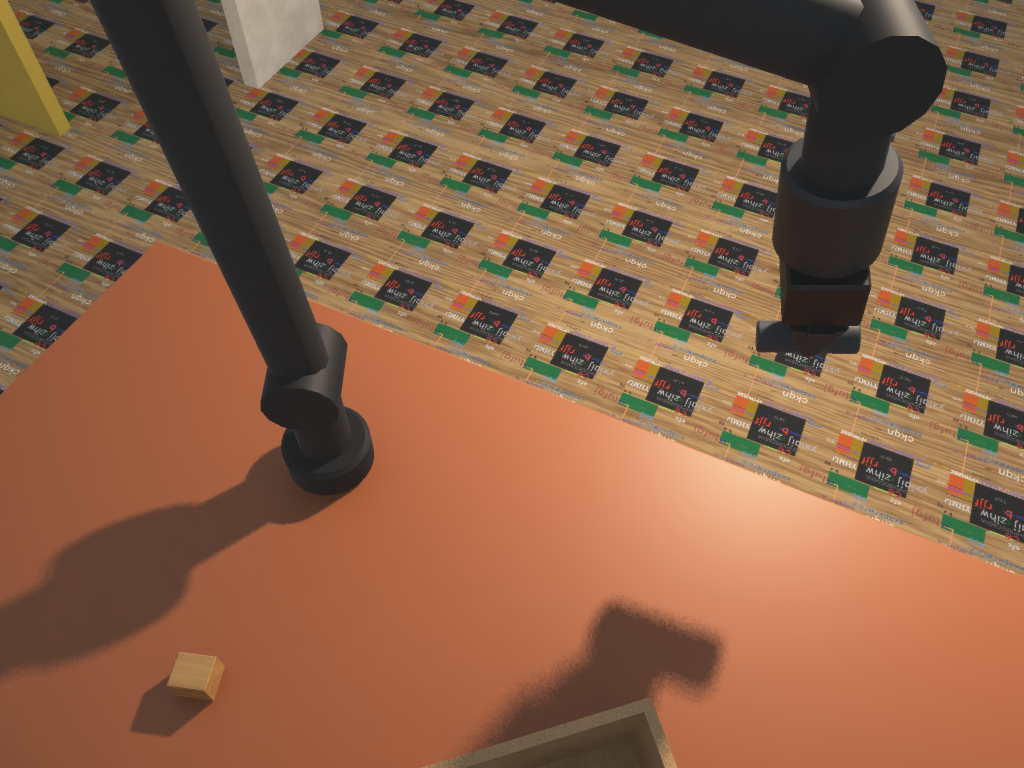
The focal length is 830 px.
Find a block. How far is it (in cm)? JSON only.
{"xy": [195, 676], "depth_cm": 59.4}
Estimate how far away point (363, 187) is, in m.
2.010
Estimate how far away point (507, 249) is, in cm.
189.5
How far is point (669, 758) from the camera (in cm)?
51.9
